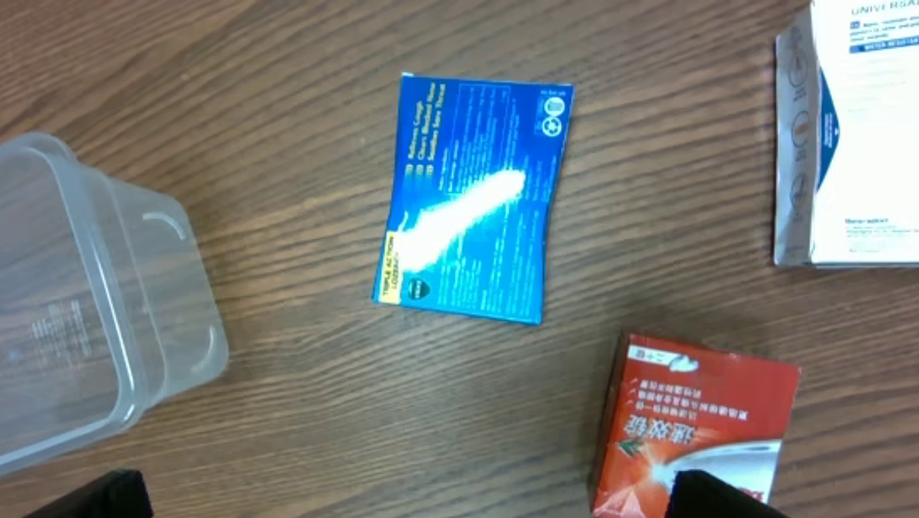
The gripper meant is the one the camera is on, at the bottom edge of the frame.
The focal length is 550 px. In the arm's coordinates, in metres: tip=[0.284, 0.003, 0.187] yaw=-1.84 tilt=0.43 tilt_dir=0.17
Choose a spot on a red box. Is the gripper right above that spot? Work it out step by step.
Red box: pixel (698, 401)
Spot straight below the gripper: (473, 352)
Error right in the picture ~ 0.100 m
Error up in the picture ~ -0.014 m
Picture right, in the arm's axes = (cos(yaw), sin(yaw)) = (cos(-1.84), sin(-1.84)) = (-0.266, -0.964)
Picture up, in the arm's axes = (-sin(yaw), cos(yaw)) = (0.964, -0.266)
Move = error right * picture right + error up * picture up = 0.100 * (-0.266, -0.964) + (-0.014) * (0.964, -0.266) = (-0.040, -0.093) m
New position = tip + move = (0.284, 0.003) + (-0.040, -0.093) = (0.244, -0.090) m
Length of the move = sqrt((-0.040)**2 + (-0.093)**2) = 0.101 m
Lined up (within 0.02 m)? 0.101 >= 0.02, so no
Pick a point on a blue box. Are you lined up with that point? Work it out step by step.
Blue box: pixel (481, 128)
Spot straight below the gripper: (473, 352)
Error right in the picture ~ 0.004 m
Error up in the picture ~ 0.109 m
Picture right, in the arm's axes = (cos(yaw), sin(yaw)) = (cos(-1.84), sin(-1.84)) = (-0.266, -0.964)
Picture up, in the arm's axes = (-sin(yaw), cos(yaw)) = (0.964, -0.266)
Move = error right * picture right + error up * picture up = 0.004 * (-0.266, -0.964) + 0.109 * (0.964, -0.266) = (0.104, -0.033) m
New position = tip + move = (0.284, 0.003) + (0.104, -0.033) = (0.388, -0.030) m
Length of the move = sqrt(0.104**2 + (-0.033)**2) = 0.109 m
Lined up (within 0.02 m)? 0.109 >= 0.02, so no
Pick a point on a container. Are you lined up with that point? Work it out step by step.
Container: pixel (44, 322)
Spot straight below the gripper: (473, 352)
Error right in the picture ~ -0.274 m
Error up in the picture ~ 0.011 m
Picture right, in the arm's axes = (cos(yaw), sin(yaw)) = (cos(-1.84), sin(-1.84)) = (-0.266, -0.964)
Picture up, in the arm's axes = (-sin(yaw), cos(yaw)) = (0.964, -0.266)
Move = error right * picture right + error up * picture up = -0.274 * (-0.266, -0.964) + 0.011 * (0.964, -0.266) = (0.083, 0.261) m
New position = tip + move = (0.284, 0.003) + (0.083, 0.261) = (0.367, 0.264) m
Length of the move = sqrt(0.083**2 + 0.261**2) = 0.274 m
Lined up (within 0.02 m)? 0.274 >= 0.02, so no
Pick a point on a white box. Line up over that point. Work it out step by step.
White box: pixel (859, 49)
Spot straight below the gripper: (473, 352)
Error right in the picture ~ 0.155 m
Error up in the picture ~ 0.132 m
Picture right, in the arm's axes = (cos(yaw), sin(yaw)) = (cos(-1.84), sin(-1.84)) = (-0.266, -0.964)
Picture up, in the arm's axes = (-sin(yaw), cos(yaw)) = (0.964, -0.266)
Move = error right * picture right + error up * picture up = 0.155 * (-0.266, -0.964) + 0.132 * (0.964, -0.266) = (0.086, -0.185) m
New position = tip + move = (0.284, 0.003) + (0.086, -0.185) = (0.370, -0.182) m
Length of the move = sqrt(0.086**2 + (-0.185)**2) = 0.204 m
Lined up already (within 0.02 m)? 0.204 >= 0.02, so no
